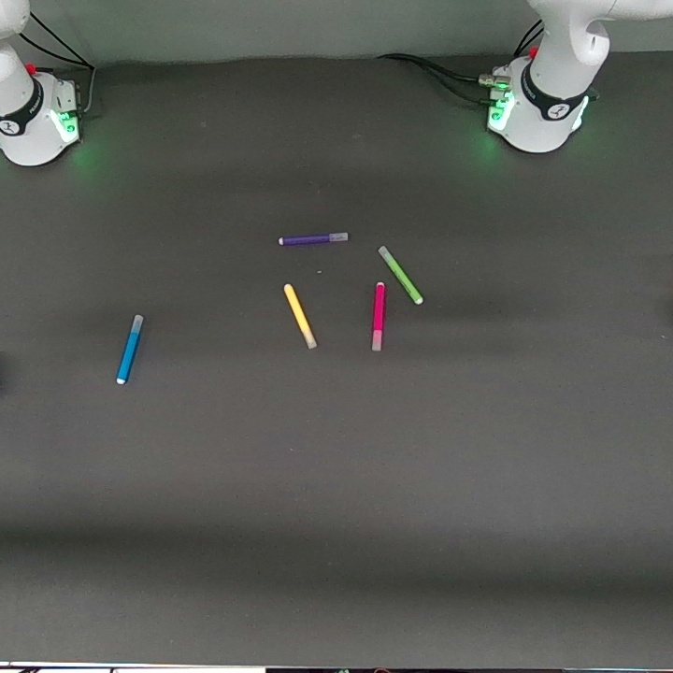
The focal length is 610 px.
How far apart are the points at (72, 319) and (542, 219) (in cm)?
91.6
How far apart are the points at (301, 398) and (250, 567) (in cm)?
29.2
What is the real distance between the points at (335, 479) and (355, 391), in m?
0.157
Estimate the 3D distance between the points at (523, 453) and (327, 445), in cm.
32.7
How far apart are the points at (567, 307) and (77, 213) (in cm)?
95.4
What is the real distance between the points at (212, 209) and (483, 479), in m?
0.707
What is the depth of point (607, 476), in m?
1.001
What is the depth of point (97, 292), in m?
1.163
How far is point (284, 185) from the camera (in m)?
1.213
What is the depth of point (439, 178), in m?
1.215
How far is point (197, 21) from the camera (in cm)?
125.5
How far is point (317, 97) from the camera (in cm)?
129.0
